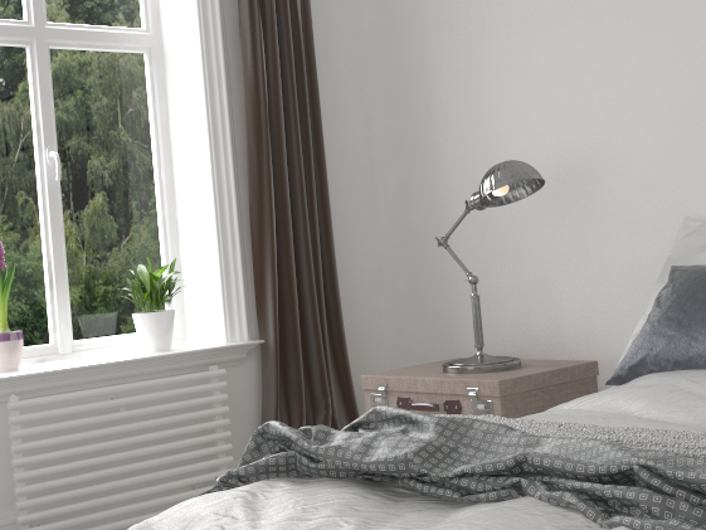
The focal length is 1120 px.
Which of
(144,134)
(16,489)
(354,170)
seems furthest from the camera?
(354,170)

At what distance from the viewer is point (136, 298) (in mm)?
4318

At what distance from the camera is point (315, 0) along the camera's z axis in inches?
189

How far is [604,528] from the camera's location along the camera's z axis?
1839 millimetres

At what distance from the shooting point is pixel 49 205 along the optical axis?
14.0 ft

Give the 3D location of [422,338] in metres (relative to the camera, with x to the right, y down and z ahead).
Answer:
(0.29, 0.31, 4.81)

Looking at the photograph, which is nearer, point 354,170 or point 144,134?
point 144,134

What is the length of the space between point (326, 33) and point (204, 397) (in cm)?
170

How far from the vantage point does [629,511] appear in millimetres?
1851

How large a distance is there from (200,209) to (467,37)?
1.28 meters

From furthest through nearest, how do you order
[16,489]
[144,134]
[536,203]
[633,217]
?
[144,134] → [536,203] → [633,217] → [16,489]

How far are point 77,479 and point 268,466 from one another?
5.47ft

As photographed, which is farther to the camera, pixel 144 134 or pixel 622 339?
pixel 144 134

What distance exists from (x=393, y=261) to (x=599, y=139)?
1.18 m

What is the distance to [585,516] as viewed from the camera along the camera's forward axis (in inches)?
73.7

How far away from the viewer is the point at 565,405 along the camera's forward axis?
3.13 m

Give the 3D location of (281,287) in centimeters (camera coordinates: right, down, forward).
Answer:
(-29, 9, 449)

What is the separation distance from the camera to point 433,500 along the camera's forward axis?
2192 millimetres

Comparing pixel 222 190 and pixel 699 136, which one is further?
pixel 222 190

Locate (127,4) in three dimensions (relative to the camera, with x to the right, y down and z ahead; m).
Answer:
(-0.94, -1.09, 4.59)

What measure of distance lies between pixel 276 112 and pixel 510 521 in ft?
9.50

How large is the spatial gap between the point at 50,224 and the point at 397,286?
152 centimetres

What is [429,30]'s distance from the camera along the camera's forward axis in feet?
15.2
